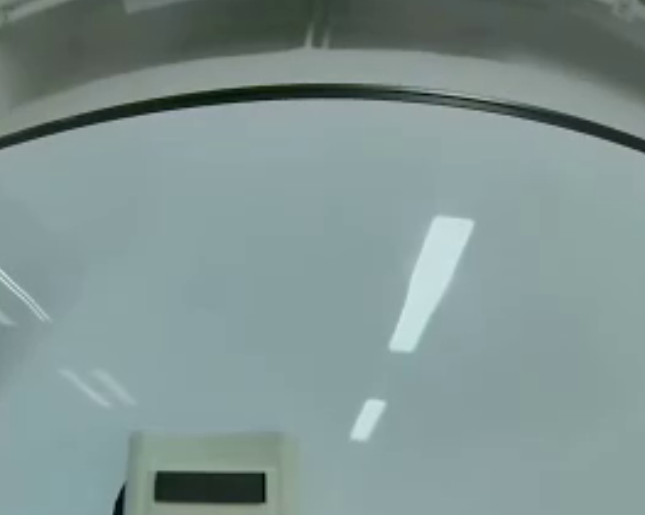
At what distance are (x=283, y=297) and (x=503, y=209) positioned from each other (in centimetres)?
13.8

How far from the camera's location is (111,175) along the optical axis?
239 mm

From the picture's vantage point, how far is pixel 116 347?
150 mm

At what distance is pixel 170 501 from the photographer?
3.02 inches

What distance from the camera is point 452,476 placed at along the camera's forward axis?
4.81 inches

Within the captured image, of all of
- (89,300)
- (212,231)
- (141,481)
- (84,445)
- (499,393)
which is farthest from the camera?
(212,231)

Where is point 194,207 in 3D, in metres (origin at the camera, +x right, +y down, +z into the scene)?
(-0.072, -0.032, 0.214)

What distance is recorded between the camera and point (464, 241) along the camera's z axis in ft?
0.659

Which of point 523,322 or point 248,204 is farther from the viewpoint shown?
point 248,204

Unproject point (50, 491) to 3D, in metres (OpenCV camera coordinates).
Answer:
(-0.108, 0.090, 0.101)

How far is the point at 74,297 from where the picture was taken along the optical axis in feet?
0.555

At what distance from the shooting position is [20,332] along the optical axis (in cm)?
15.4

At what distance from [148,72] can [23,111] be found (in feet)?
1.451

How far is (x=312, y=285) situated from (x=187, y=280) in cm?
6.1

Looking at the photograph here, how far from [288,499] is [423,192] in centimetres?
18.3

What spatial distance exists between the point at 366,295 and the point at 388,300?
0.010m

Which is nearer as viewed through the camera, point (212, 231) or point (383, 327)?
point (383, 327)

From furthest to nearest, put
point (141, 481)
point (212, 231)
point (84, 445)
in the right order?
point (212, 231), point (84, 445), point (141, 481)

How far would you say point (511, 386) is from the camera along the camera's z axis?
149 millimetres

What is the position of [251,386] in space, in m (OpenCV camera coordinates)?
(-0.027, 0.051, 0.141)

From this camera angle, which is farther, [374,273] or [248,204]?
[248,204]

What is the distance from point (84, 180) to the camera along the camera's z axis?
238 mm

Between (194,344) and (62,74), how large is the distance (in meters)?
1.464
